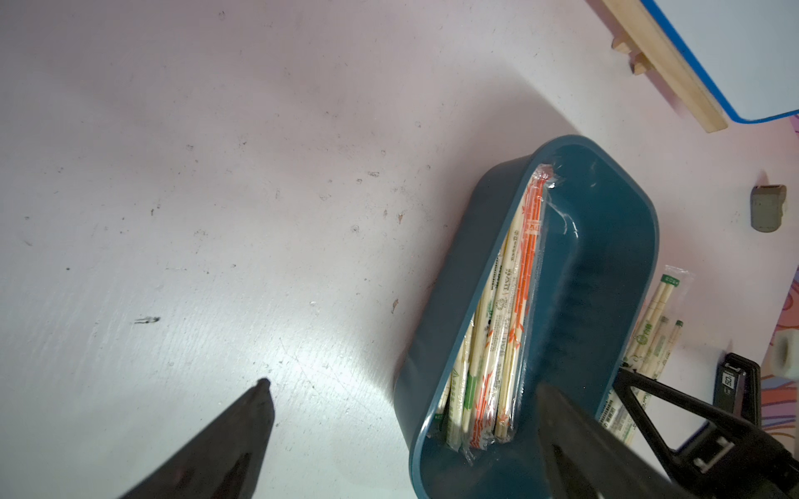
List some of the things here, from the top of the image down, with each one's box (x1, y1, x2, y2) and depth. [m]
gray plastic object: [394, 136, 658, 499]; 0.263 m
wrapped disposable chopsticks: [600, 265, 694, 443]; 0.361 m

